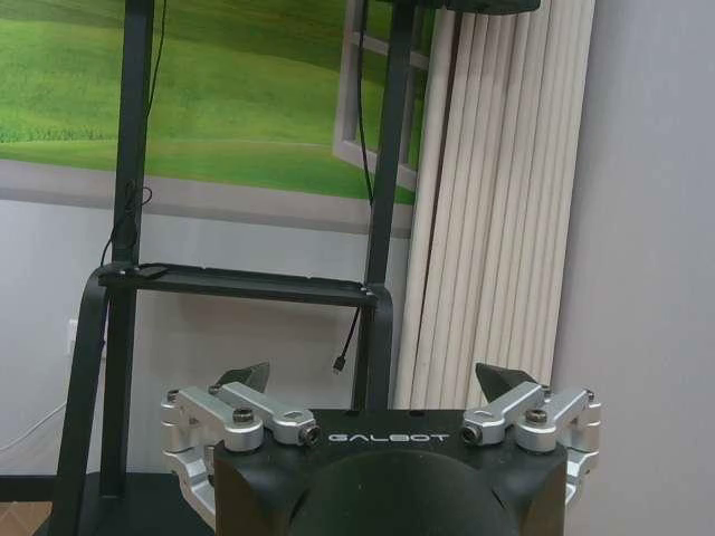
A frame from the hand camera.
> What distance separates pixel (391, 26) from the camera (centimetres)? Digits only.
88.1
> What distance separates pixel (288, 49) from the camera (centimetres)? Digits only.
97.2
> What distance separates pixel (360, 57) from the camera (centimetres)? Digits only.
99.0
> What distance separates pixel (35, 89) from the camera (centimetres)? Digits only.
90.0
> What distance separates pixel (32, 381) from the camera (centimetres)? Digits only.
96.7
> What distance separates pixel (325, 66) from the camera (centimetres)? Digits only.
98.9
